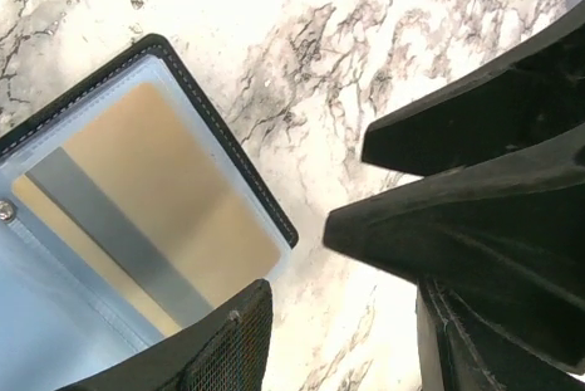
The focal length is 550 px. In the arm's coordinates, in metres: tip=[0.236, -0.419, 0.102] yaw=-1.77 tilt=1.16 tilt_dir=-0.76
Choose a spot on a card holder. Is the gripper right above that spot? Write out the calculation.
Card holder: pixel (74, 247)
Where the gripper would land: (189, 276)
Gap right in the image ≈ -0.038 m
Gap up in the image ≈ 0.012 m
Image right, in the arm's axes = (cos(yaw), sin(yaw)) = (cos(-1.77), sin(-1.77)) = (-0.198, -0.980)
Image up, in the arm's axes = (-sin(yaw), cos(yaw)) = (0.980, -0.198)
Move = gap right × image right + gap up × image up = -0.038 × (-0.198, -0.980) + 0.012 × (0.980, -0.198) = (0.019, 0.035) m
Goal = tip + move = (0.236, -0.419) + (0.019, 0.035) = (0.255, -0.384) m
Distance to move = √(0.019² + 0.035²) = 0.040 m
Lined up (within 0.02 m)? 0.040 ≥ 0.02, so no
